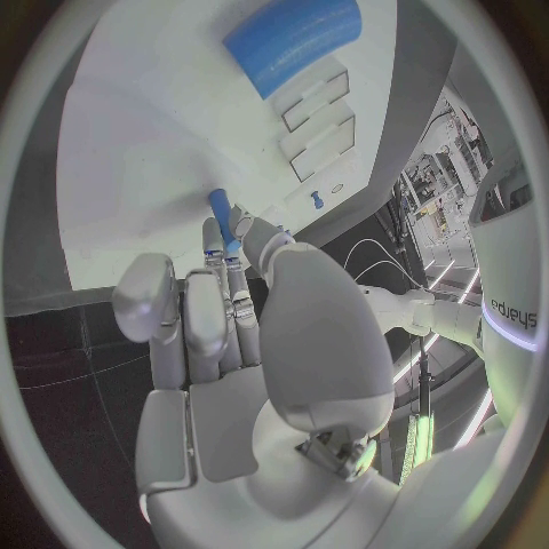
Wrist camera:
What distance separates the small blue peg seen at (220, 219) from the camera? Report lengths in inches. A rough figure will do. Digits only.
5
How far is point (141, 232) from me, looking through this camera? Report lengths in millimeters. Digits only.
125
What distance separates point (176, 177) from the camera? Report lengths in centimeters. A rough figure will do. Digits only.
10
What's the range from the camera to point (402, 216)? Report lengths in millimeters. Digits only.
538
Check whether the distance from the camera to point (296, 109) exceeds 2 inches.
yep
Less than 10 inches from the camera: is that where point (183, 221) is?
yep
